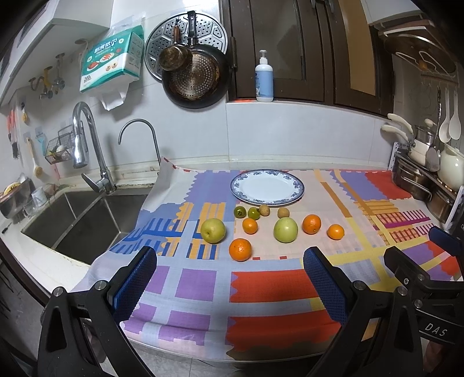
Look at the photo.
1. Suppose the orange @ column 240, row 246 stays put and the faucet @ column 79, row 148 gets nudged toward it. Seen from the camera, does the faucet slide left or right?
right
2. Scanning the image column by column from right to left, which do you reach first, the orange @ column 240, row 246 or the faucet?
the orange
